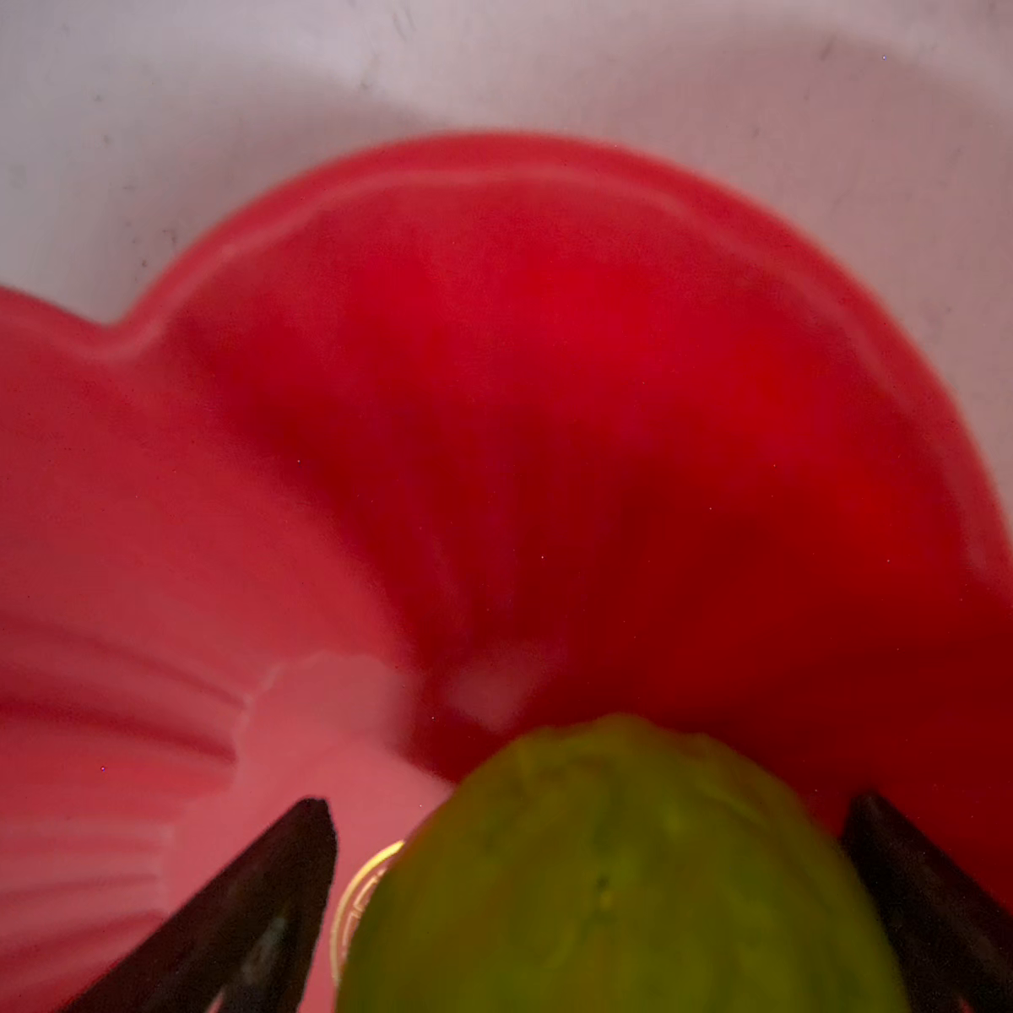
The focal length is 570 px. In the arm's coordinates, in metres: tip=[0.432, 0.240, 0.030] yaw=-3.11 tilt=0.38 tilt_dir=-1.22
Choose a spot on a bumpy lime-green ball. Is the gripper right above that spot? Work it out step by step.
Bumpy lime-green ball: at (618, 874)
Going straight down, the gripper lands at: (592, 779)
Error right in the image ≈ 0.007 m
Error up in the image ≈ 0.014 m (measured parallel to the ground, though from here the point appears below the landing spot)
Image right, in the arm's axes = (cos(yaw), sin(yaw)) = (cos(-3.11), sin(-3.11)) = (-1.000, -0.032)
Image up, in the arm's axes = (-sin(yaw), cos(yaw)) = (0.032, -1.000)
Move = error right * image right + error up * image up = 0.007 * (-1.000, -0.032) + 0.014 * (0.032, -1.000) = (-0.007, -0.014) m
New position = tip + move = (0.432, 0.240) + (-0.007, -0.014) = (0.425, 0.226) m
Length of the move = sqrt((-0.007)^2 + (-0.014)^2) = 0.016 m
Lined up (within 0.02 m)? 0.016 < 0.02, so yes
